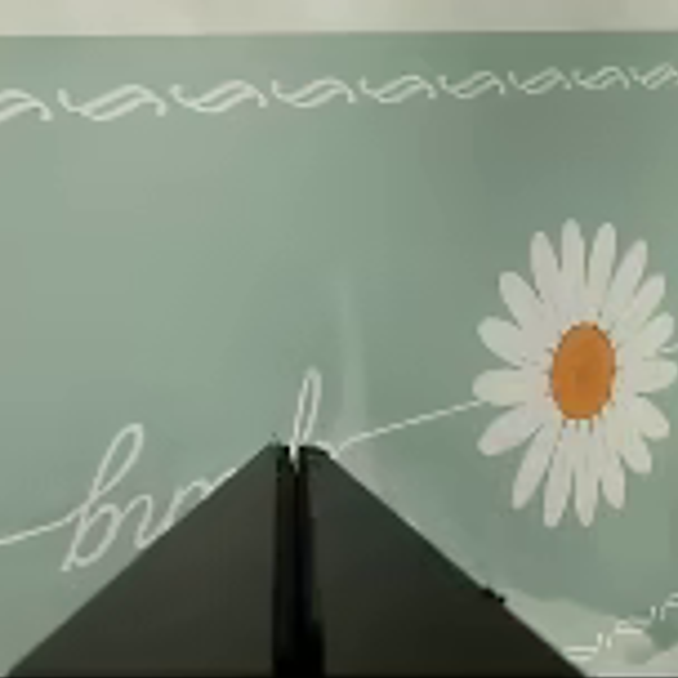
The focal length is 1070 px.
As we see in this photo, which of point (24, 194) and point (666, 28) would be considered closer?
point (24, 194)

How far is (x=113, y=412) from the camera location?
0.30 m

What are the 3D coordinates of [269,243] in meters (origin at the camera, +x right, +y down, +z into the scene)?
(-0.021, -0.029, 0.325)

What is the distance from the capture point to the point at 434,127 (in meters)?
0.36

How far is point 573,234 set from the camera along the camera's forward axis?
15.97 inches

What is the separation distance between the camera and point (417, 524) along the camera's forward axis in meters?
0.37

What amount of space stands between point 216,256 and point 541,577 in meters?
0.19

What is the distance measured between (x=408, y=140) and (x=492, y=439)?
113 mm

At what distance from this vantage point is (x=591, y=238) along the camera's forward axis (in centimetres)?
41.1

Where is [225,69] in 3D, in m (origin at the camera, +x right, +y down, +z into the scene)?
(-0.033, -0.079, 0.311)

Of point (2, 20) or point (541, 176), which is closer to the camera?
point (2, 20)

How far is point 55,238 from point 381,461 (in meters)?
0.13

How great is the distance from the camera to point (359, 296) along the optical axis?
0.35 meters

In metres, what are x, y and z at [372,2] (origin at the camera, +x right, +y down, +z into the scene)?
(0.011, -0.108, 0.341)

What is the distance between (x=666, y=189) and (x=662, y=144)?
0.059ft

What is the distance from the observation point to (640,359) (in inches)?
17.14

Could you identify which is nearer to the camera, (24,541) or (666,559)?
(24,541)

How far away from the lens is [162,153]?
0.988ft

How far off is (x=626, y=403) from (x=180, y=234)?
0.21m

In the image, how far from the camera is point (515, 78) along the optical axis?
381mm

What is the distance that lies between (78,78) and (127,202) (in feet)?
0.12
